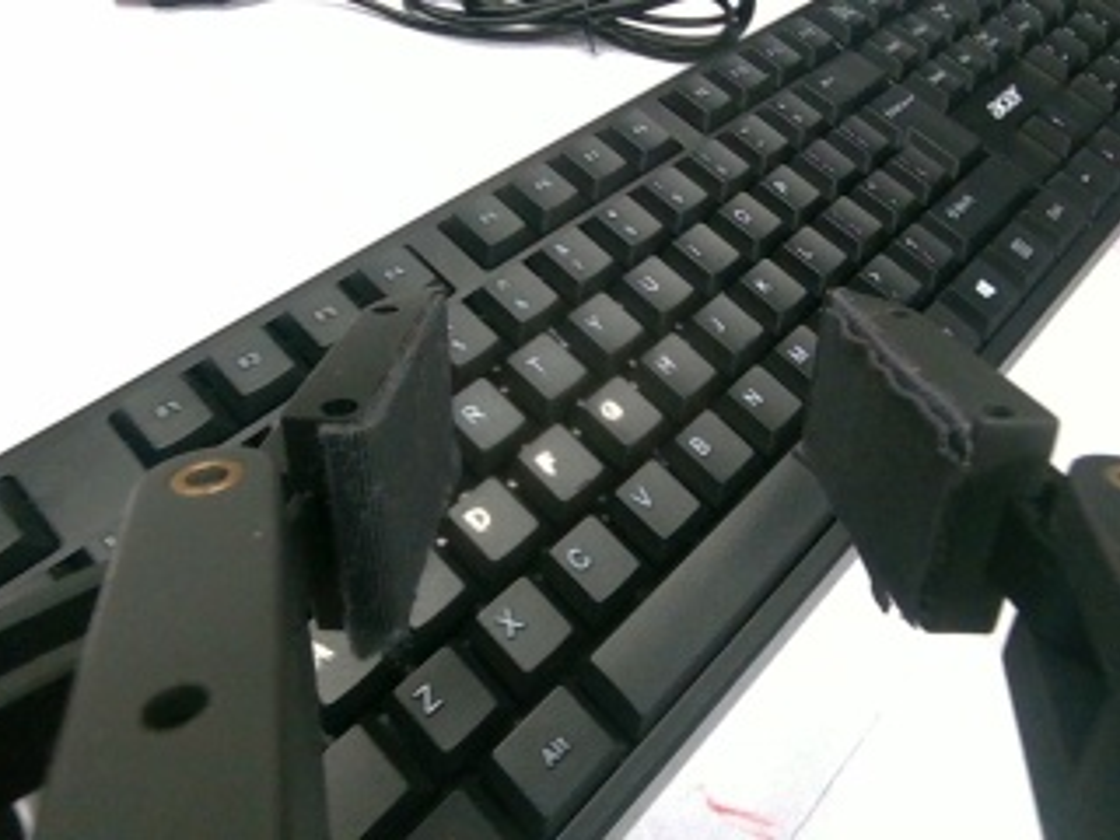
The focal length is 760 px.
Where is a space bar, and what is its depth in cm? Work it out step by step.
Pixel: (649, 656)
Edges: (679, 564), (741, 625)
Size in pixels = √((741 − 679)² + (625 − 564)²) = 87 px
True size ≈ 1.7 cm
Depth = focal length × true size ÷ size in pixels = 760 × 1.7 ÷ 87 = 14.9 cm
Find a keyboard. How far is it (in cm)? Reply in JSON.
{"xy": [911, 148], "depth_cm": 23.0}
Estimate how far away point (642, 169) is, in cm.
20.9
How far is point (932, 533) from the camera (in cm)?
8.2
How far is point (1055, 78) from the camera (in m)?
0.270
